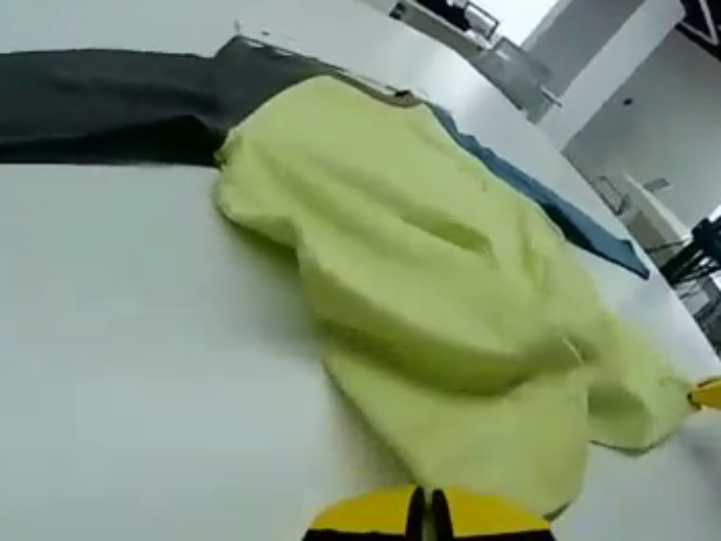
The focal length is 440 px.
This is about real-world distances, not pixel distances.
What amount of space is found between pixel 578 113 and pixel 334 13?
13.492 ft

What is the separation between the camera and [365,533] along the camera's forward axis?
8.3cm

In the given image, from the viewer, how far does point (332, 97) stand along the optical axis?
341 mm

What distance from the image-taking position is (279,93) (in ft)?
1.019

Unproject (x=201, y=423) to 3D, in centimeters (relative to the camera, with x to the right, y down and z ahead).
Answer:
(-5.2, 4.7, 12.5)

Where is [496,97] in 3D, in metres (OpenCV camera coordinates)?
(0.287, -0.388, 0.868)

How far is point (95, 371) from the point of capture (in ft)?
0.383

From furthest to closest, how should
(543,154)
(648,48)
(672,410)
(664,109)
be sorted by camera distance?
1. (664,109)
2. (648,48)
3. (543,154)
4. (672,410)

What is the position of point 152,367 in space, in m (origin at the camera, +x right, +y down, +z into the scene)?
(-0.070, 0.030, 0.129)

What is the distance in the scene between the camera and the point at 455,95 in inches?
25.44

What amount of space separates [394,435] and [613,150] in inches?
203.30

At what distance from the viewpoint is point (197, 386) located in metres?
0.134

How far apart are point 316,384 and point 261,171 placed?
0.390ft

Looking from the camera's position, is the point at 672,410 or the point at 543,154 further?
the point at 543,154

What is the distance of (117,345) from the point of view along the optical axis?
0.419ft

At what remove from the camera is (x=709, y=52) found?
3.234 m

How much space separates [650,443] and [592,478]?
87mm

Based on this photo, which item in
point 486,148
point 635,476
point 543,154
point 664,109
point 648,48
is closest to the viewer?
point 635,476

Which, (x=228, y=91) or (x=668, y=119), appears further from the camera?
(x=668, y=119)

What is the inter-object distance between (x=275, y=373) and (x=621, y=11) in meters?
4.560

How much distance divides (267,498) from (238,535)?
0.64 inches

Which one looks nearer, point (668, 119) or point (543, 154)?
point (543, 154)

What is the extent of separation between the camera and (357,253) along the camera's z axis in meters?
0.198
